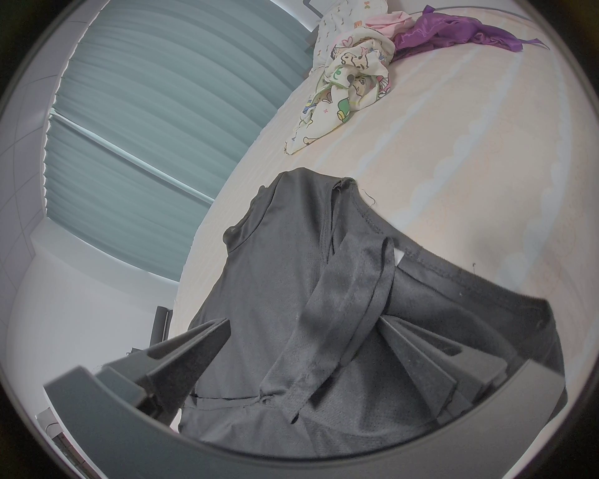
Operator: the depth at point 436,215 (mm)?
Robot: 87 mm
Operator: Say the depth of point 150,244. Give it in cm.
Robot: 157 cm
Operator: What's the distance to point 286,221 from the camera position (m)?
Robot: 0.20 m
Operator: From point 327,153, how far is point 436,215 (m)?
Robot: 0.17 m
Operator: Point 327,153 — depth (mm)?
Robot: 213 mm
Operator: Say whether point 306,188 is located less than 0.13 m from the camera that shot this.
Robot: No
